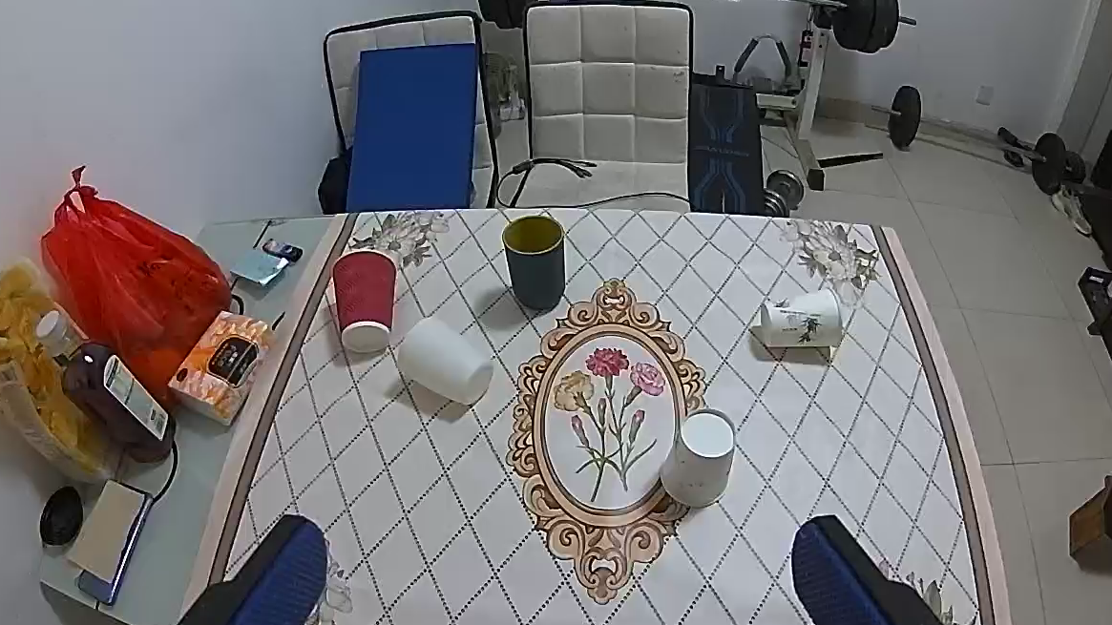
In this photo, the way the plain white cup @ (436, 357) must go, left or right, to reach the red bag @ (139, 288) is left.
With respect to the red cup @ (362, 275), the dark green cup @ (532, 240) is positioned to the right in the frame.
the on-screen vertical direction for getting the plain white cup @ (436, 357) to the dark green cup @ (532, 240) is up
